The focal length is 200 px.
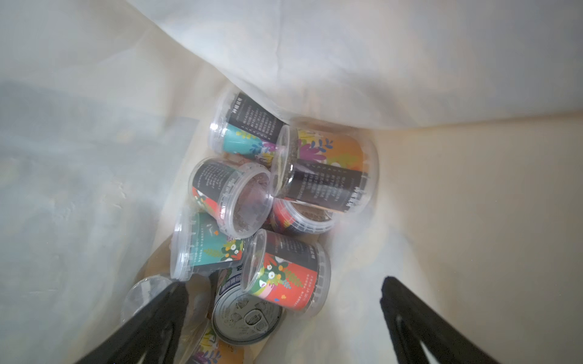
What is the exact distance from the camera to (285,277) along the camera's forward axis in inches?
7.55

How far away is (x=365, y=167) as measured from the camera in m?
0.175

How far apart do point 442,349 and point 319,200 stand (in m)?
0.125

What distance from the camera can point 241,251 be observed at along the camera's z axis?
22.0 cm

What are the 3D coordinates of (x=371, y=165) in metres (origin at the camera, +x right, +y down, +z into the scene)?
(0.076, -0.009, 0.178)

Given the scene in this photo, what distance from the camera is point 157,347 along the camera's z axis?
0.077 m

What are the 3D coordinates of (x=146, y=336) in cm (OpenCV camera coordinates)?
(-4.7, 5.1, 7.0)

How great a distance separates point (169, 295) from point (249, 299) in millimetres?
171

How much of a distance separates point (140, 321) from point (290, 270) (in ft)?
0.463

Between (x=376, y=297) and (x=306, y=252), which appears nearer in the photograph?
(x=376, y=297)

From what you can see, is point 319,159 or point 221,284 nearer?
point 319,159

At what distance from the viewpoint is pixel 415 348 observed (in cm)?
7.9

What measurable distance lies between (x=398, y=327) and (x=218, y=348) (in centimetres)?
23.4

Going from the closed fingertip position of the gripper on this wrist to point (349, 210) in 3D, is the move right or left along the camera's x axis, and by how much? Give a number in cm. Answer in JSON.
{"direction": "right", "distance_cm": 5.9}

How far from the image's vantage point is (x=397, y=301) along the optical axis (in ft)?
0.270

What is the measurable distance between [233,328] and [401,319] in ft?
0.698

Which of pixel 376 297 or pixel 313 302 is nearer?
pixel 376 297

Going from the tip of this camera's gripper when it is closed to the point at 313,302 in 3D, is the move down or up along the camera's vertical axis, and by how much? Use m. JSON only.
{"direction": "down", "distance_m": 0.067}

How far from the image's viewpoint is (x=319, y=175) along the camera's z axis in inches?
6.59

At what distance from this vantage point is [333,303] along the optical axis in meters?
0.195

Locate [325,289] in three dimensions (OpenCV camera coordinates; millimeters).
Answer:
(41, 107, 204)

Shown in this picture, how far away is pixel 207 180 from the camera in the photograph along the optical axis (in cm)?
20.3

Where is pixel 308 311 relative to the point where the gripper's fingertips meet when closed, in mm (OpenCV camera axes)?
(24, 78, 112)

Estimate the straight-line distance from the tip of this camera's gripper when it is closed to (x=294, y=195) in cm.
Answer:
8.9

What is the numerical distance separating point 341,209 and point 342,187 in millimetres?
25
